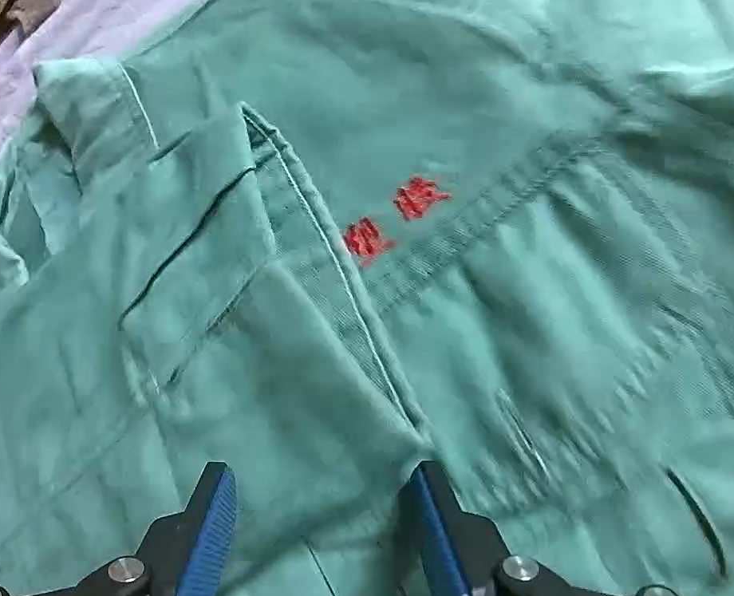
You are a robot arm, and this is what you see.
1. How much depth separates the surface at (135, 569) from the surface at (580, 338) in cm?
4.5
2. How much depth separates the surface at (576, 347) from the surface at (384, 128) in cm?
4.0
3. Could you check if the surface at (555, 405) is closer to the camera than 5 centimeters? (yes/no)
no
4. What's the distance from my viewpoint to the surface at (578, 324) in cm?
11.4
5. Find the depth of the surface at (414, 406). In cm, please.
12.0
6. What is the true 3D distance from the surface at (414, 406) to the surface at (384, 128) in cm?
8.8
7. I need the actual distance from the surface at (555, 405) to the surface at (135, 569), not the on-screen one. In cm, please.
9.6
